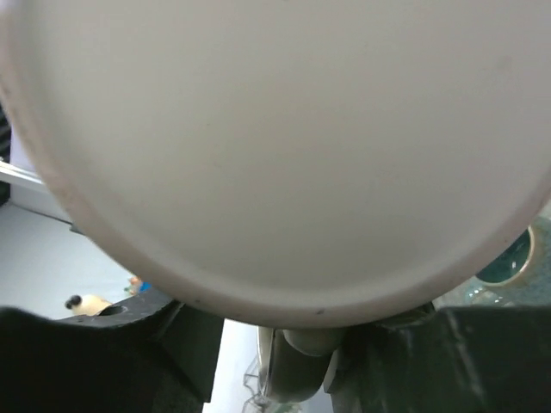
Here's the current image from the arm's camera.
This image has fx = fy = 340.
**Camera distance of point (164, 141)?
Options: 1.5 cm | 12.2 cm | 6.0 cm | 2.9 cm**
6.0 cm

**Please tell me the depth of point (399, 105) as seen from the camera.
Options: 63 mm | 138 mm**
63 mm

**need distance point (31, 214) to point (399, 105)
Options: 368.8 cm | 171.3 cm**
368.8 cm

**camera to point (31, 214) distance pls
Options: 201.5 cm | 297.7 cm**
297.7 cm

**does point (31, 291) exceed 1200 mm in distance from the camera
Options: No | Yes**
Yes

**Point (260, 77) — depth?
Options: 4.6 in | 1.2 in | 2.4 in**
2.4 in

